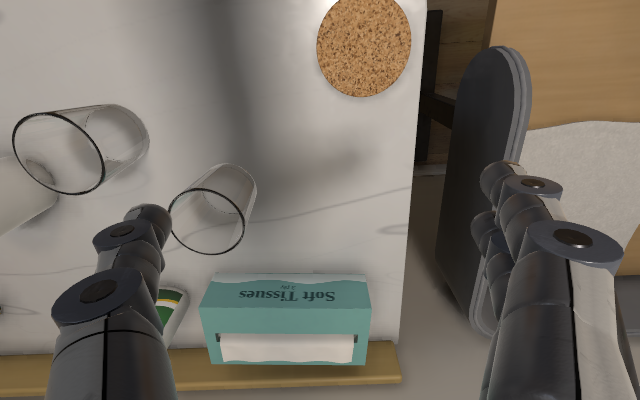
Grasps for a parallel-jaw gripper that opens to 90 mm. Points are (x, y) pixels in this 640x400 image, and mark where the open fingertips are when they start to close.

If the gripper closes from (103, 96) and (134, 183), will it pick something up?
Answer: No

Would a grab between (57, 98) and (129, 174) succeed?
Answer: Yes

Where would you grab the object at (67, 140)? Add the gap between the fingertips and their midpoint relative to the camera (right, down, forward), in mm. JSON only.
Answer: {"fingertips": [[50, 104], [109, 185]], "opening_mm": 90, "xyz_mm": [-243, -53, 300]}

